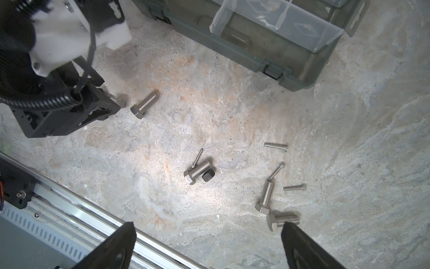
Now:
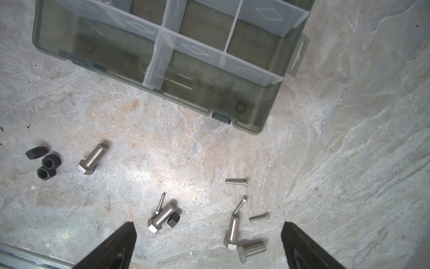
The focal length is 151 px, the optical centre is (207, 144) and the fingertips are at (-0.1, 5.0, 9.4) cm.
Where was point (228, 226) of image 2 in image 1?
[261, 192]
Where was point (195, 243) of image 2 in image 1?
[224, 206]
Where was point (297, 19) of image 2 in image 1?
out of view
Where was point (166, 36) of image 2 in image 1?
out of view
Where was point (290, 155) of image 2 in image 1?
[335, 125]
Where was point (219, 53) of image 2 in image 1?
[284, 2]
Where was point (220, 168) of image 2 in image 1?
[261, 131]
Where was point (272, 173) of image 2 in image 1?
[313, 142]
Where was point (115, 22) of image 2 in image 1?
out of view
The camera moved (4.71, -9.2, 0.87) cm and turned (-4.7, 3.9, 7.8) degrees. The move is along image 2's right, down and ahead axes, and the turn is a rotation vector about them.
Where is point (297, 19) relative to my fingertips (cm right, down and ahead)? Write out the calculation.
Match in image 1: out of view, so can't triangulate
Depth by eye ≈ 16.9 cm
Right of the camera ≈ 10.1 cm
Down from the camera ≈ -13.2 cm
From the fingertips = (right, down, depth) - fingertips = (10.1, -13.2, 16.9) - (-0.1, 5.0, 9.4) = (10.2, -18.2, 7.5) cm
Is that point where the fingertips would close? no
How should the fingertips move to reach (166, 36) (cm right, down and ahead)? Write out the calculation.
Match in image 1: out of view, so can't triangulate
Depth by eye ≈ 17.4 cm
Right of the camera ≈ -4.8 cm
Down from the camera ≈ -11.7 cm
From the fingertips = (right, down, depth) - fingertips = (-4.8, -11.7, 17.4) - (-0.1, 5.0, 9.4) = (-4.7, -16.7, 8.0) cm
Is that point where the fingertips would close? no
